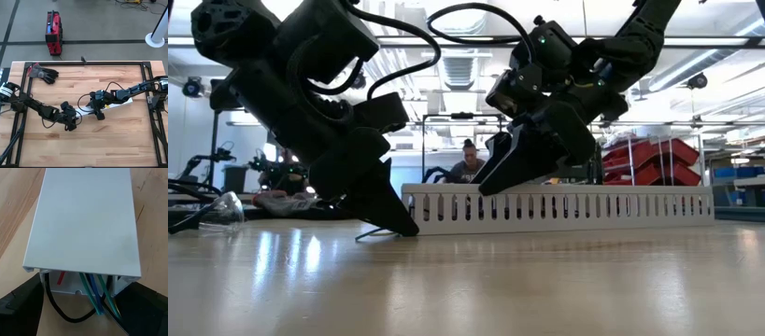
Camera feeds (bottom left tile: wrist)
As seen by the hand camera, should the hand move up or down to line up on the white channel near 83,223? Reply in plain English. For the fingers to point right at the white channel near 83,223, the wrist-cam view says move up.
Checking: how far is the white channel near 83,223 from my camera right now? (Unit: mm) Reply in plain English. The distance between the lens and the white channel near 83,223 is 79 mm.
